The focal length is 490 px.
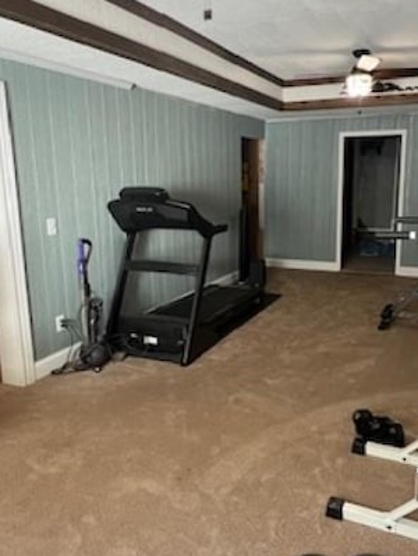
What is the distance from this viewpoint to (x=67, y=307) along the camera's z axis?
3912mm

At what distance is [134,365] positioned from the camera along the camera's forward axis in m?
3.85

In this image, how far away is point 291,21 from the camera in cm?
324

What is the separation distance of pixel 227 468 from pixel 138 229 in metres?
2.17

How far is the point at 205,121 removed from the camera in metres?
5.58

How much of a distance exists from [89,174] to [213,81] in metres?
1.38

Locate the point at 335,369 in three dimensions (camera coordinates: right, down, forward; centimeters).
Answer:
(96, 69, 362)

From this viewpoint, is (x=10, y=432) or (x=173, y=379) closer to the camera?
(x=10, y=432)

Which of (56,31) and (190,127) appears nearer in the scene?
(56,31)

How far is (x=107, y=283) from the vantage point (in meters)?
4.29

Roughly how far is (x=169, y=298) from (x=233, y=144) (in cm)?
233

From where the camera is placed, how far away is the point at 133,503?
2.25 m

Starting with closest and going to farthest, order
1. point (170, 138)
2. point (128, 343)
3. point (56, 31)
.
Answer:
1. point (56, 31)
2. point (128, 343)
3. point (170, 138)

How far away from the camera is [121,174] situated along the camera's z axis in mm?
4352

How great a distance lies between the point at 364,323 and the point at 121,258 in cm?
238

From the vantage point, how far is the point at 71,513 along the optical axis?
2.21 metres

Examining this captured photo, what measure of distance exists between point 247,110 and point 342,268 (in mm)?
2628

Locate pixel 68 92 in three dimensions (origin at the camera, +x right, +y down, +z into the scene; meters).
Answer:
(-1.04, -1.40, 3.72)

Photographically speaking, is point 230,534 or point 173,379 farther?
point 173,379

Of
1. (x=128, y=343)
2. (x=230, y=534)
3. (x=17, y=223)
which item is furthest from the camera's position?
(x=128, y=343)

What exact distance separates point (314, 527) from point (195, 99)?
4.26m

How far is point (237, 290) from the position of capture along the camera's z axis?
532 cm

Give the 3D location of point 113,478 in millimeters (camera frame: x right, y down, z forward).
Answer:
(-463, 986, 2447)
